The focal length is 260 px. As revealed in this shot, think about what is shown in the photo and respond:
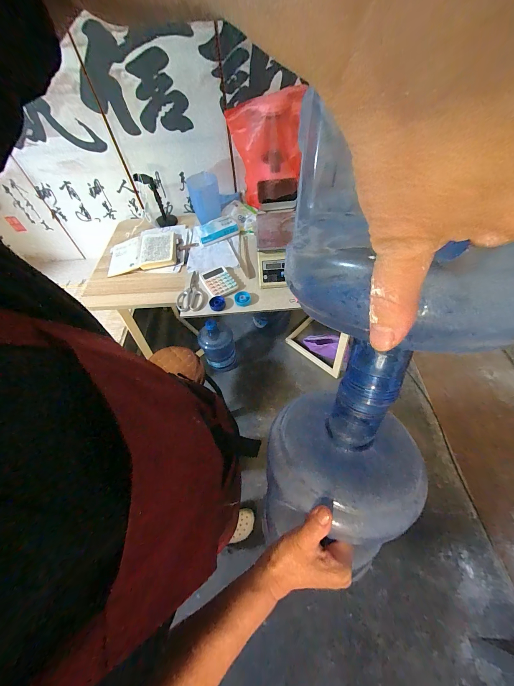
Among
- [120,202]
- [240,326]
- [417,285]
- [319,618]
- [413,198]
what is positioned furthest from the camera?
[240,326]

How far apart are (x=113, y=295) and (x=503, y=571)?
6.393 ft

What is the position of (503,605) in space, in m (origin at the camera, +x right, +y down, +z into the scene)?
(0.946, 1.005, 0.990)

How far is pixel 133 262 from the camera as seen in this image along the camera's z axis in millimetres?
1105

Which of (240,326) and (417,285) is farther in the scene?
(240,326)

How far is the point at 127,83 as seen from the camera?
1.011 metres

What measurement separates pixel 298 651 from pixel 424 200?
1545 millimetres

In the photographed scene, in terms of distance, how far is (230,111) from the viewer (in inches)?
42.62

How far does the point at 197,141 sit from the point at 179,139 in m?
0.082

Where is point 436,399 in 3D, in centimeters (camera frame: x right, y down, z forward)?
(108.4, 33.9, 155.9)

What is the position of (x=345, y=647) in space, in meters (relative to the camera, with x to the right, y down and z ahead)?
(0.343, 1.181, 1.002)

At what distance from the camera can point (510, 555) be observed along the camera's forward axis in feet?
3.582

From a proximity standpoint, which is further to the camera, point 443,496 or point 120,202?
point 120,202

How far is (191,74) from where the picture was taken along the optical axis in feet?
3.459

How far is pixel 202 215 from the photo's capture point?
145.9 cm

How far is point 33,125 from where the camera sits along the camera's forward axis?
1.118 m

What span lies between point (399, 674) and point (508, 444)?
1.108 metres

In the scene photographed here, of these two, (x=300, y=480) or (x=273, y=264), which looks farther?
(x=273, y=264)

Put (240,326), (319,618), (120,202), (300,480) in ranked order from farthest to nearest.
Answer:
(240,326) > (120,202) > (319,618) > (300,480)

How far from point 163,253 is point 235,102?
732 mm

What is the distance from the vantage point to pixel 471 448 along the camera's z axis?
136.8 centimetres

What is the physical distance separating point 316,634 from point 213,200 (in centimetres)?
201.1

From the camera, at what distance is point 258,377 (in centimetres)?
179.4
